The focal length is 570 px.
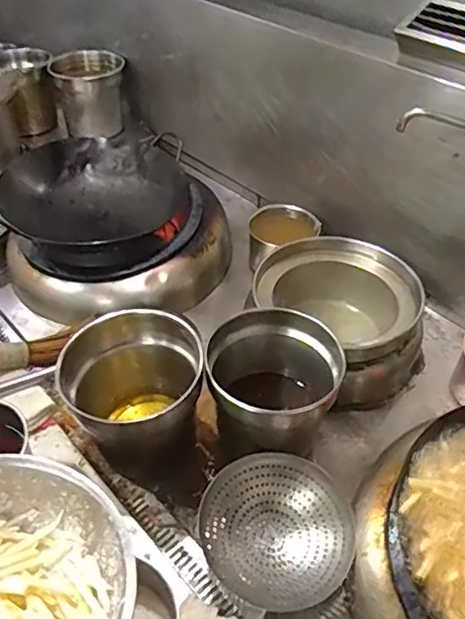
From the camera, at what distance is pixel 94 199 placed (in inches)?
57.07

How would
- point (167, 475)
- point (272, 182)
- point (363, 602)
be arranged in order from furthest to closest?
point (272, 182) → point (167, 475) → point (363, 602)

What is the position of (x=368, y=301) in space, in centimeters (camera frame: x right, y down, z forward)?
(28.2, -1.7, 119.1)

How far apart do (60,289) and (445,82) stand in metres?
0.906

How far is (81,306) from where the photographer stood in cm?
131.4

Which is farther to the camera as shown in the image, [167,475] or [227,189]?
[227,189]

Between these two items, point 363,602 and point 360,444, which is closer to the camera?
point 363,602

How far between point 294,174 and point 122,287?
53.8cm

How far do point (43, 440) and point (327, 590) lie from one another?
534mm

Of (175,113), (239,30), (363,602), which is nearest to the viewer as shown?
(363,602)

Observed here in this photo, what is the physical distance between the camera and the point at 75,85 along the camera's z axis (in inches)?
66.47

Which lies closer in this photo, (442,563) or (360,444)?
(442,563)

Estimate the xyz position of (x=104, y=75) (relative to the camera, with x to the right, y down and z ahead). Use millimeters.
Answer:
(-393, -716, 1743)

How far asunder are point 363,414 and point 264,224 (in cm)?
52.8

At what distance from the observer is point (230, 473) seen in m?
0.931

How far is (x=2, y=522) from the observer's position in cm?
68.4

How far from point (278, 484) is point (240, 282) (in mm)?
573

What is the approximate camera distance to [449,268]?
1170mm

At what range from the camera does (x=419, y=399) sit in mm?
1132

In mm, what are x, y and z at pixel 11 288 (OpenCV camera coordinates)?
(-537, -51, 1369)

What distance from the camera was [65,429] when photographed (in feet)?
3.476

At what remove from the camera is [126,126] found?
6.166 feet

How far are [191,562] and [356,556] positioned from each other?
260 mm
